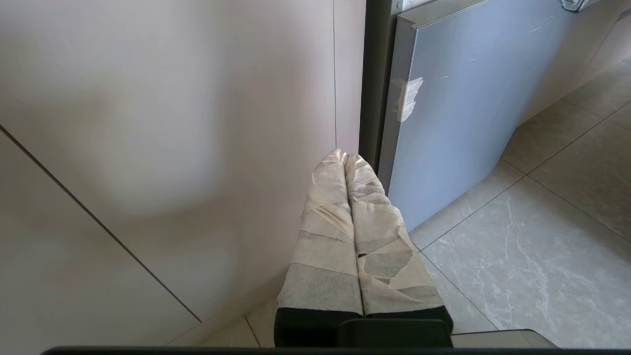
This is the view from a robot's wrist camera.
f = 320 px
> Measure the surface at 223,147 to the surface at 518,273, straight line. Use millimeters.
around 1039mm
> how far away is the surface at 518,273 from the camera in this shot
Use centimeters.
around 105.5cm
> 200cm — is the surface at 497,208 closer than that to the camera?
yep
